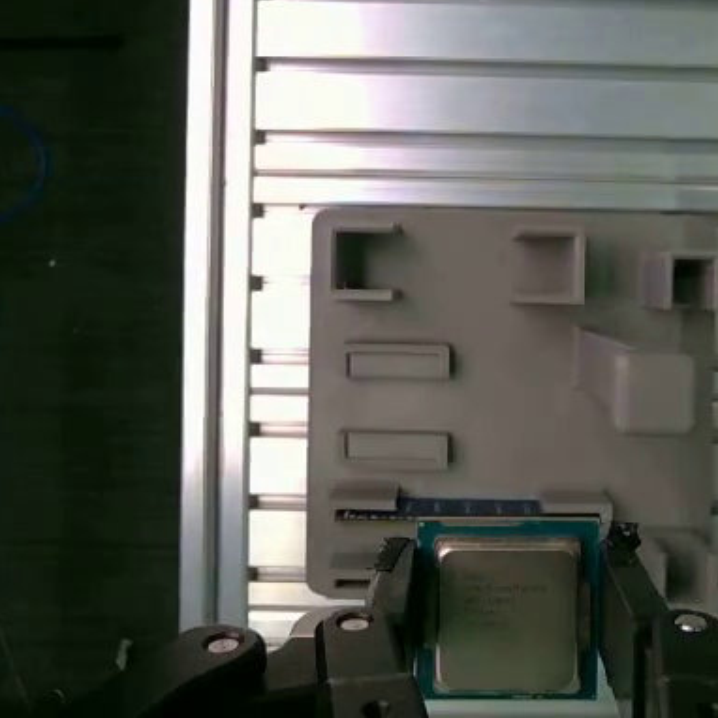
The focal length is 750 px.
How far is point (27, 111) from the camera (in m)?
1.244
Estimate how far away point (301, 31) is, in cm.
41.1
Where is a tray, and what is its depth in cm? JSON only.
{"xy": [482, 305], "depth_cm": 40.2}
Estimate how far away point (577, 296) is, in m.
0.362
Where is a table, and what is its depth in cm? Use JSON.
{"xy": [613, 42], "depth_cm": 41.1}
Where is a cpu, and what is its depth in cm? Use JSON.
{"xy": [504, 619], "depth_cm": 14.9}
